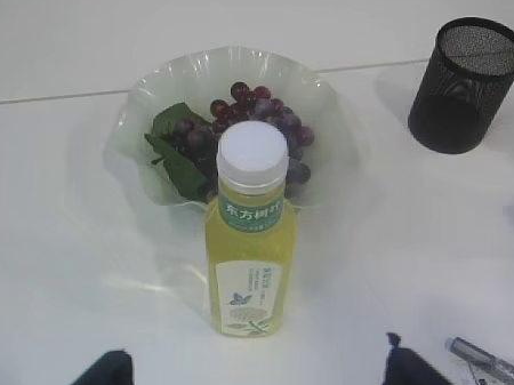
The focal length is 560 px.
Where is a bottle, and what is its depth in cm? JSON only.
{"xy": [250, 217], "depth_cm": 33.5}
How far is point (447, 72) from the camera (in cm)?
51.5
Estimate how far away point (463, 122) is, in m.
0.546
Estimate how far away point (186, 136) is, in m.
0.506
